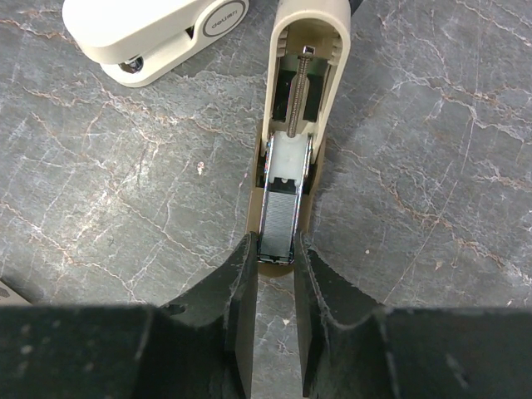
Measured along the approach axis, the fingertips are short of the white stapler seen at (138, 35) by 0.042m.
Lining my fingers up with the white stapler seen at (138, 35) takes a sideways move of 0.048m to the left.
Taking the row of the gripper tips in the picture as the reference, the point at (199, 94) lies above it.
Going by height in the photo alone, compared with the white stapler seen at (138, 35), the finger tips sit lower.
